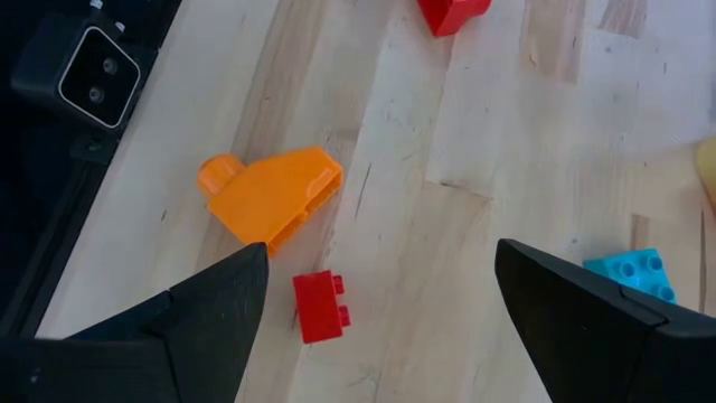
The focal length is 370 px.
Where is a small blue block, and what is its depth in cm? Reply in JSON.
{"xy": [634, 269], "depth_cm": 19.6}
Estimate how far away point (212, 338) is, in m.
0.072
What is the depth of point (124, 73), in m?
0.209
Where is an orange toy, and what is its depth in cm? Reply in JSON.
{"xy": [266, 196], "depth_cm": 18.7}
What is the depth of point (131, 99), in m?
0.220
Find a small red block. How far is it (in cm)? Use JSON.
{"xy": [324, 317], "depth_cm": 17.5}
